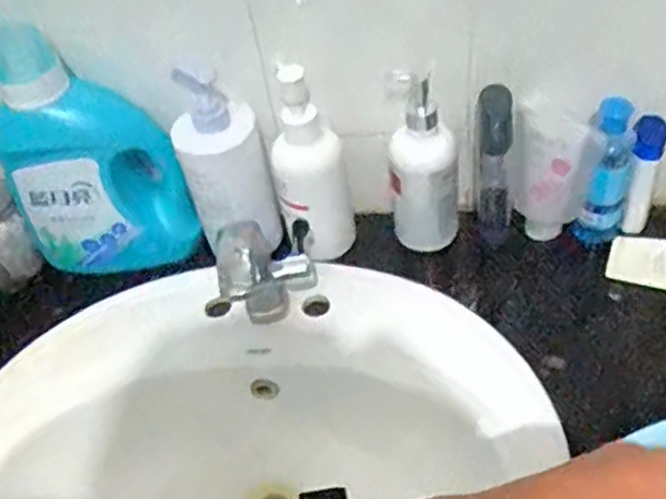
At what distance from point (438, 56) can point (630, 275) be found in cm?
29.3

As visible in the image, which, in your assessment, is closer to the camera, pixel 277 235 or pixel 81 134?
pixel 81 134

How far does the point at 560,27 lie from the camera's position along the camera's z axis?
24.85 inches

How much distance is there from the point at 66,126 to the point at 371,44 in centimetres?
28.1

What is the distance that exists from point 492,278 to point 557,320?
0.261 ft

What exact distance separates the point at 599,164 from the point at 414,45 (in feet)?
0.68

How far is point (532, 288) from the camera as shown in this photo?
0.77 metres

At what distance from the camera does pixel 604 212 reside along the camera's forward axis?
2.358 feet

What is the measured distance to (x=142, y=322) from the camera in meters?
0.73

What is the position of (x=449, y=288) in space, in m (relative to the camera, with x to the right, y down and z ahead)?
(0.126, 0.042, 0.786)

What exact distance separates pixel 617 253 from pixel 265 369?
372 mm

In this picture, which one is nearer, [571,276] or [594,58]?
[594,58]

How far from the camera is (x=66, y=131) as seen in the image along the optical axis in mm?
664

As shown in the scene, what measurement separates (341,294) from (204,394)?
0.536ft

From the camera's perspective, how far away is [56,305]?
2.727ft

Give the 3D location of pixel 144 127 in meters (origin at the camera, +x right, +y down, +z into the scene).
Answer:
(-0.171, -0.111, 0.671)

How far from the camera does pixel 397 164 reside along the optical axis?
2.351 feet

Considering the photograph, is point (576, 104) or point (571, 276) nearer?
point (576, 104)

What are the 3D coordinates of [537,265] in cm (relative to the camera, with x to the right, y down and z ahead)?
(21.6, 1.7, 76.3)

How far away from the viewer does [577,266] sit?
0.75 meters

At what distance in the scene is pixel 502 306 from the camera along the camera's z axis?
0.78 meters
